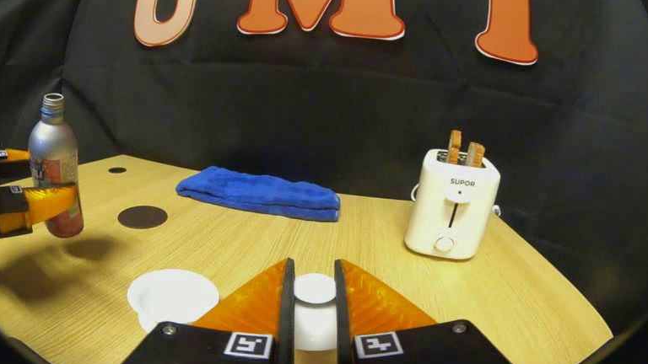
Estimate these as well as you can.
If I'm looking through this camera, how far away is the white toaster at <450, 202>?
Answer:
35.0 cm
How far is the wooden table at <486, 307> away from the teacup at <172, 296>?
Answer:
35.4 cm
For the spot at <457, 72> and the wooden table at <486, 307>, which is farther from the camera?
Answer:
the spot at <457, 72>
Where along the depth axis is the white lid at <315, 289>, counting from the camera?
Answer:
12.6 cm
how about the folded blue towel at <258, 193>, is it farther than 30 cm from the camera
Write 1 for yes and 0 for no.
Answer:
1
